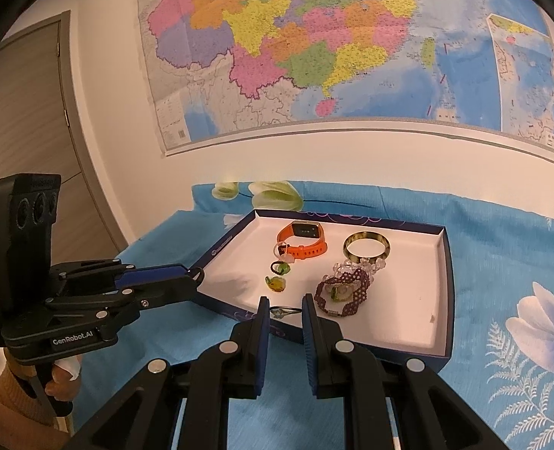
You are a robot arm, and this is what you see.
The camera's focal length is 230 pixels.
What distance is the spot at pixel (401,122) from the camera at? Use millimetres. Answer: Around 282mm
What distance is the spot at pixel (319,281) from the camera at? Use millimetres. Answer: Around 258mm
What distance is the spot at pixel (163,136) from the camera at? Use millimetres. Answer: Around 592mm
